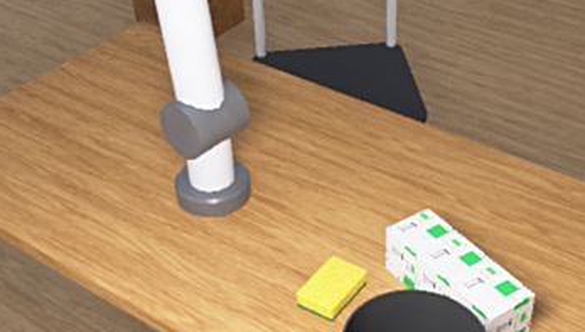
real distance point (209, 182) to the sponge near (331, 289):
0.27 m
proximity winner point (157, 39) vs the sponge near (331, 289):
the sponge near (331, 289)
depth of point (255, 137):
1.56 m
